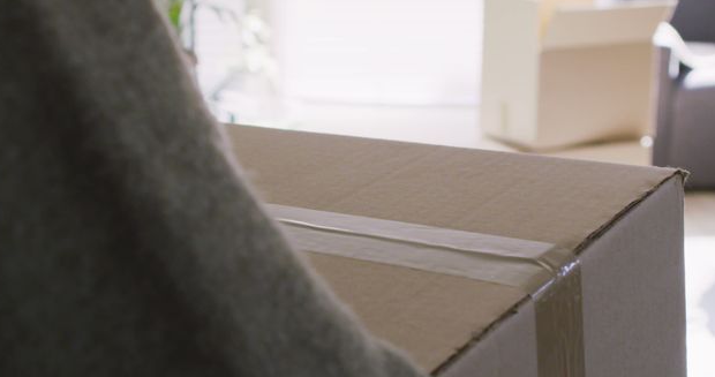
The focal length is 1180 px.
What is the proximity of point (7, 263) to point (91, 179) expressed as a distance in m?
0.03

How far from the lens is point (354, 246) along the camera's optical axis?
72 cm

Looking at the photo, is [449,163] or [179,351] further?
[449,163]

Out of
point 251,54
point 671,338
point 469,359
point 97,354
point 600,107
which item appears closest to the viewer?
point 97,354

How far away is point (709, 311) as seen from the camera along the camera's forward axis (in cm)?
281

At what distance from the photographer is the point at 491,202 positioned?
796 millimetres

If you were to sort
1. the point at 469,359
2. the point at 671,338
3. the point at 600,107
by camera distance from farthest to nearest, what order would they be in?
1. the point at 600,107
2. the point at 671,338
3. the point at 469,359

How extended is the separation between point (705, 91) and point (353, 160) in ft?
10.1

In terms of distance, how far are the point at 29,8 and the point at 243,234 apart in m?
0.10

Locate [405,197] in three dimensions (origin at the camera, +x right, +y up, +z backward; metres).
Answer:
(0.03, -0.01, -0.81)

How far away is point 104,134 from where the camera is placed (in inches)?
14.2

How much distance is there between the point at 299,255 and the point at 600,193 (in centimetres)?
41

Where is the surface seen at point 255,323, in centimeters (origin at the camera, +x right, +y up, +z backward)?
(-3, -4, -39)

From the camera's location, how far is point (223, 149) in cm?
40

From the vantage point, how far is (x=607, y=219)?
75 centimetres

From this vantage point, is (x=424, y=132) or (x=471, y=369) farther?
(x=424, y=132)

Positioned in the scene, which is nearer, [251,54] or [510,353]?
[510,353]

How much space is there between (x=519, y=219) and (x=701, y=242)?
2757 millimetres

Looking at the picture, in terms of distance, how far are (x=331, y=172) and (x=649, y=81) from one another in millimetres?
2219

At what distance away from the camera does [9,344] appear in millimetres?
358

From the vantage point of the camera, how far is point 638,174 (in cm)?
83

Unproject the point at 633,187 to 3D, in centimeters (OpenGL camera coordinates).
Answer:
(19, 0, -80)

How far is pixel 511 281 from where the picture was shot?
2.14 feet
